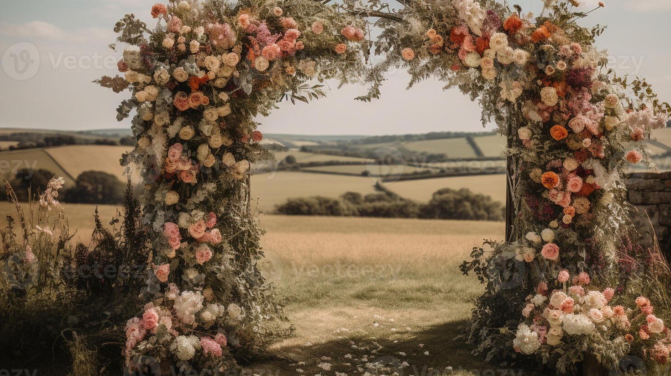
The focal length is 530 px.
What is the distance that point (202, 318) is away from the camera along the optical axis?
5.02 metres

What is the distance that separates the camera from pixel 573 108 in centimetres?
489

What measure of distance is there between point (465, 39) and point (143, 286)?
405 cm

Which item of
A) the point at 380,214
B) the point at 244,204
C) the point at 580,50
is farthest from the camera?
the point at 380,214

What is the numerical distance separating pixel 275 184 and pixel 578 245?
2486cm

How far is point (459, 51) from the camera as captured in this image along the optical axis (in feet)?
17.3

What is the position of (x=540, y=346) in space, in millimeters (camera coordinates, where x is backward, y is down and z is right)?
(-4689, 1411, 1829)

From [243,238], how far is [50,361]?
2130 mm

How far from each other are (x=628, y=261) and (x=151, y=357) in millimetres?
4914

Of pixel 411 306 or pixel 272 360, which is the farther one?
pixel 411 306

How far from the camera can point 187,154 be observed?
5045 mm

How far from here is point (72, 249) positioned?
735 centimetres

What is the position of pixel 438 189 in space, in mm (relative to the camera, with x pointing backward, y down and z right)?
(-29082, 75, 5671)

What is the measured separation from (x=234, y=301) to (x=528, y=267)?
9.72 feet

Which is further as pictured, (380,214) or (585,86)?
(380,214)

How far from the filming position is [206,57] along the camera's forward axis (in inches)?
191

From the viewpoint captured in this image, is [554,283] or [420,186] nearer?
[554,283]

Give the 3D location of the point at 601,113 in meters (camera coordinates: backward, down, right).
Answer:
(-4.79, -0.69, 2.45)

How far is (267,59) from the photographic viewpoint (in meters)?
4.94

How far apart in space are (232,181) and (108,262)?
6.63 ft

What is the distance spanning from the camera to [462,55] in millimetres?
5270

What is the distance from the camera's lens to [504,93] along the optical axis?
201 inches

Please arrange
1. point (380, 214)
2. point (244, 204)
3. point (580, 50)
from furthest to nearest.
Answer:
point (380, 214)
point (244, 204)
point (580, 50)
